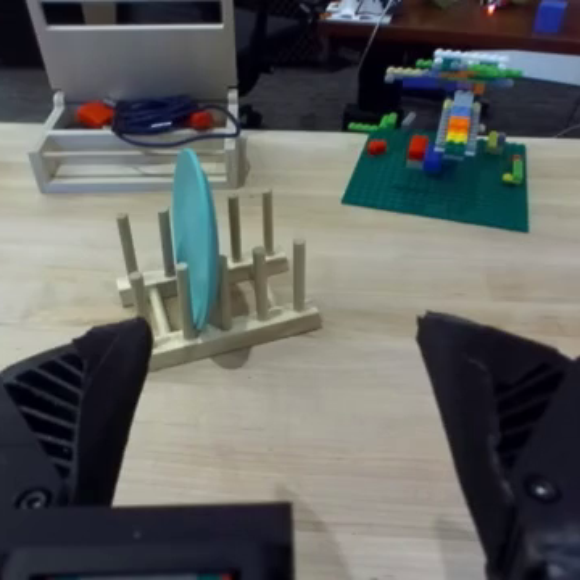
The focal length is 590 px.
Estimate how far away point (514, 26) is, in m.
1.223
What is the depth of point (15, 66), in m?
3.103
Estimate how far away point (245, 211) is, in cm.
51.9
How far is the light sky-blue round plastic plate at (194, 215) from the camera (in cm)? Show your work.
True span ~ 10.7 cm
Edge pixels: (187, 150), (203, 326)
Span in the image = sqrt((203 - 187)**2 + (326 - 150)**2) = 177 px
Distance = focal length * true span / span in the image = 590 * 10.7 / 177 = 35.7 cm
